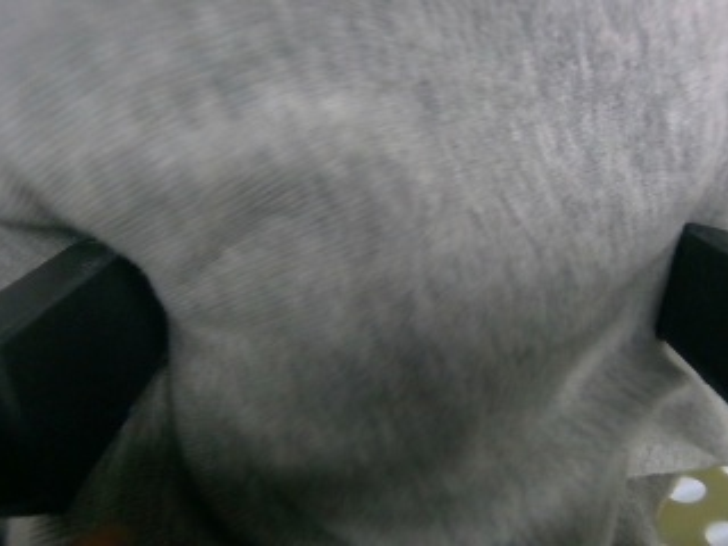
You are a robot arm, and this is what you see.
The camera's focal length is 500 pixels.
<question>depth from camera for the spot at x=365, y=196
Use centimeters.</question>
<answer>7.0cm, roughly.</answer>
<question>What is the depth value of the spot at x=371, y=242? Use centimeters.</question>
<answer>It's 7.1cm away.</answer>
<question>Judging from the image, how far is the spot at x=374, y=201 from the spot at x=371, y=242? Use centimeters.</question>
<answer>Roughly 0.6cm.</answer>
<question>The spot at x=374, y=201 is how far from the camera? Use centimeters.</question>
<answer>It's 7.0cm away.</answer>
<question>Please report the distance between the lens and the spot at x=271, y=67. Use centimeters.</question>
<answer>Around 6.9cm.</answer>
<question>What's the z-distance of the spot at x=381, y=251 from the camera? Use centimeters.</question>
<answer>I'd say 7.1cm.</answer>
<question>I'd like to know the distance between the spot at x=212, y=506 and the spot at x=381, y=251. Use centimeters.</question>
<answer>They're about 5.4cm apart.</answer>
<question>Please report the distance between the lens and the spot at x=369, y=144. Use centimeters.</question>
<answer>6.9cm, roughly.</answer>
